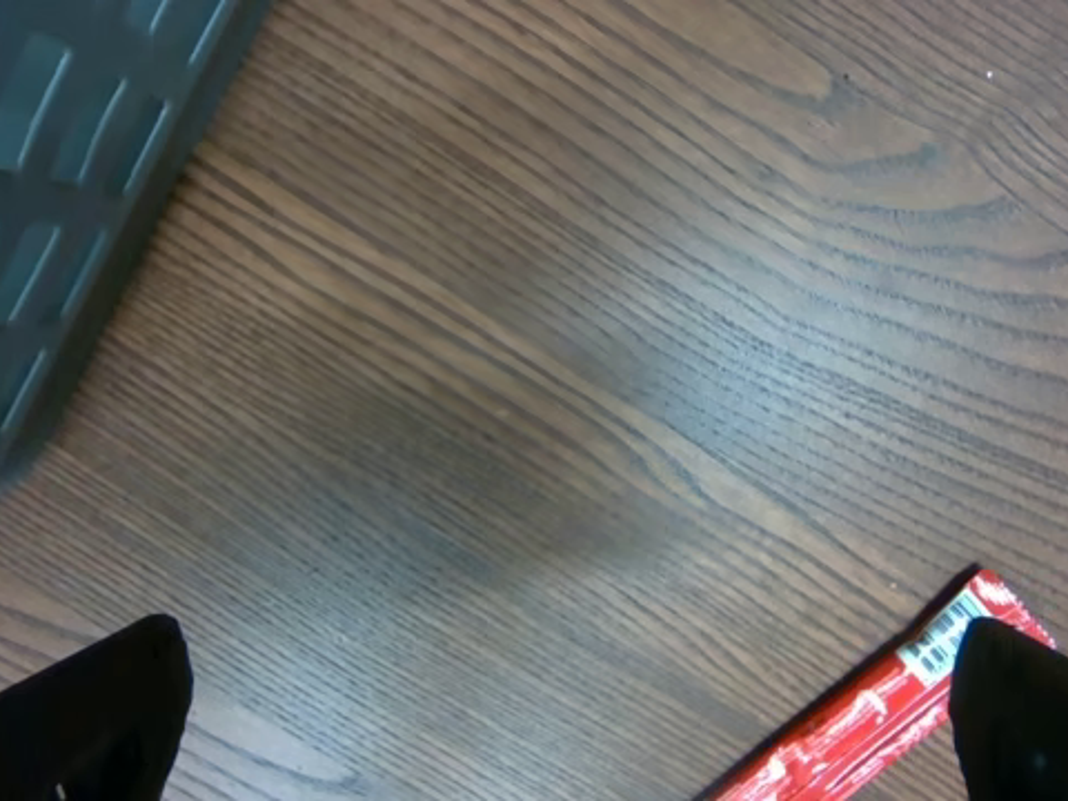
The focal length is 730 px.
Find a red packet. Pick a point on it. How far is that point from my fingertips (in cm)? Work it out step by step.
Where the fingertips would meet: at (553, 658), depth ≈ 9.5 cm
Red packet: at (882, 715), depth ≈ 24.2 cm
Forward = object depth - fingertip depth = 24.2 - 9.5 = 14.7 cm
Right of the fingertips ≈ 10.9 cm
Down from the fingertips ≈ 7.2 cm
Distance = √(forward² + right² + down²) = √(14.7² + 10.9² + 7.2²) = 19.7 cm
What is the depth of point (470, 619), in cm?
24.7
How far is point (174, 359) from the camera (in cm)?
23.6
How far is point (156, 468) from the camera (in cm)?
24.0
